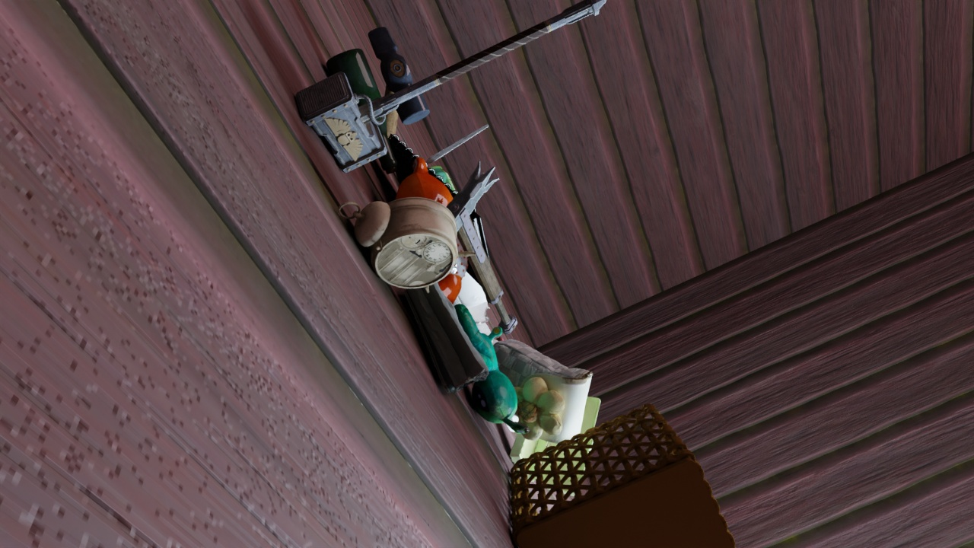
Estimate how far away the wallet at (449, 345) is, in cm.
78.6
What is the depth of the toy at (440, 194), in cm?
90.9
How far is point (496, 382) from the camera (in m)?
0.881
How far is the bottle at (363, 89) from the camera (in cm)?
98.3
